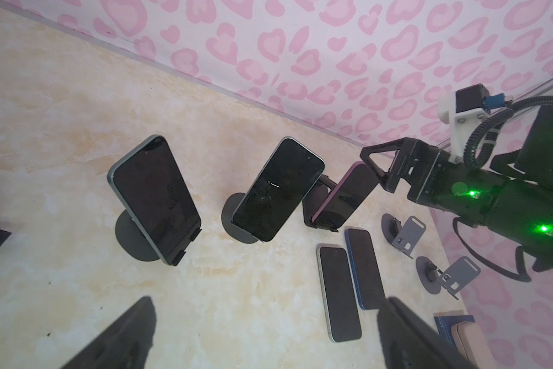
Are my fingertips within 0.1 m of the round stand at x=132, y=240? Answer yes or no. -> no
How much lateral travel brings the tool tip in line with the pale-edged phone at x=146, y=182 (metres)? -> left 0.122 m
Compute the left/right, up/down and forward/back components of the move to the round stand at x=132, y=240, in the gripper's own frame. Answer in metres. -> left 0.177 m, down 0.130 m and forward 0.191 m
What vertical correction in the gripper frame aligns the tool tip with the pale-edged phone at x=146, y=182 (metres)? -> down 0.030 m
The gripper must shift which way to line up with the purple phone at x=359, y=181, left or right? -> right
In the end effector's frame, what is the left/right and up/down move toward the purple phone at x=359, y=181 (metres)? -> right 0.165 m and down 0.106 m
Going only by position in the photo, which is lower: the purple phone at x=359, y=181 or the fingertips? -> the fingertips
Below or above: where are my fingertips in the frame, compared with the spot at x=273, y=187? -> below
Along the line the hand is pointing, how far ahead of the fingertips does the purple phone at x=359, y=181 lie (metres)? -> 0.299 m
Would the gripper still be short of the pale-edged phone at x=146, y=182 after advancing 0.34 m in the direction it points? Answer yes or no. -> no
